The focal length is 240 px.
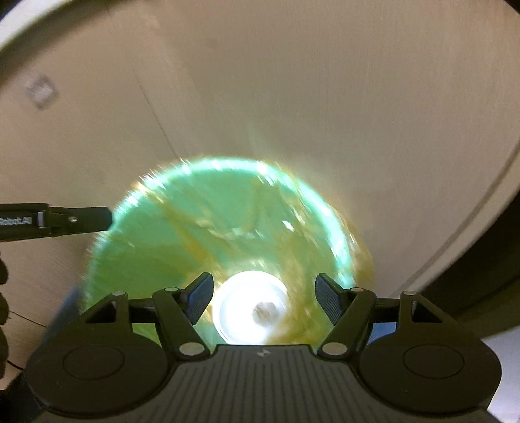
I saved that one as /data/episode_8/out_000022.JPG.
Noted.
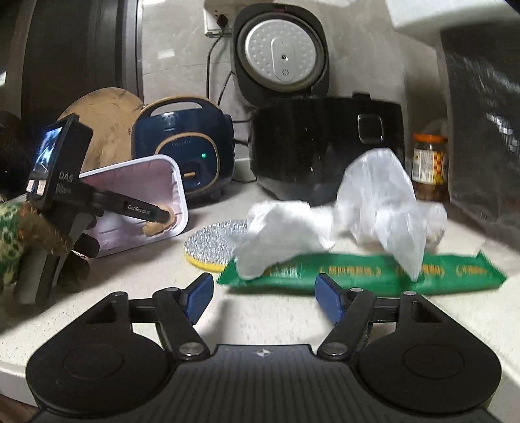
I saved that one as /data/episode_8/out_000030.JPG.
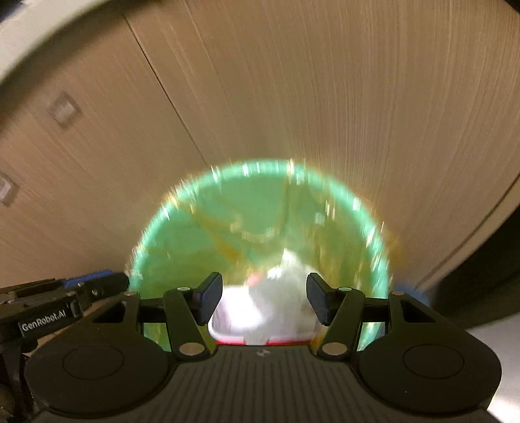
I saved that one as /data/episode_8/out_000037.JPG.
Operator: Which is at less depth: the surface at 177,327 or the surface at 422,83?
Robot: the surface at 177,327
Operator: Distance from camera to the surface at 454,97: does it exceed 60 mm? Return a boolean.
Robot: true
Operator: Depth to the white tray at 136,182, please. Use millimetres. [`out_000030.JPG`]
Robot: about 305 mm
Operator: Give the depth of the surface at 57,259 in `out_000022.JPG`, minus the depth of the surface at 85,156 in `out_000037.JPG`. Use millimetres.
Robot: 69 mm
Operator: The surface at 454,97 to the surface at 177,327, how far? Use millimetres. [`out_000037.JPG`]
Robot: about 249 mm
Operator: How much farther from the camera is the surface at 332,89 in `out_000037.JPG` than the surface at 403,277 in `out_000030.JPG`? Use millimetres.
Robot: 66 mm
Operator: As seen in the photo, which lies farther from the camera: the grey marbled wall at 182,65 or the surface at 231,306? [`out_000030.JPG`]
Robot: the grey marbled wall at 182,65
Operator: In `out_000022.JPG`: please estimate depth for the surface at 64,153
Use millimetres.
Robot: about 252 mm
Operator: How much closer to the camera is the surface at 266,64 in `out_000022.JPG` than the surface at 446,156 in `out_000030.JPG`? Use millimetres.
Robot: 114 mm
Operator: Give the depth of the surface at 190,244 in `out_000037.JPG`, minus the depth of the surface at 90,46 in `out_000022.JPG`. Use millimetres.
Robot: 211 mm
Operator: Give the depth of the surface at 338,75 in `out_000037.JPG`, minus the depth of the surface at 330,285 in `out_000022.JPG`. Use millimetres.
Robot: 91 mm
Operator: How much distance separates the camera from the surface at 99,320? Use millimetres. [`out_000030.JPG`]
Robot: about 65 mm
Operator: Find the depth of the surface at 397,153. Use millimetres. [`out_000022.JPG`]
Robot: about 187 mm
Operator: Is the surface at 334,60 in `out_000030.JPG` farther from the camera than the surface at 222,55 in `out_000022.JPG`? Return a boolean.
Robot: true
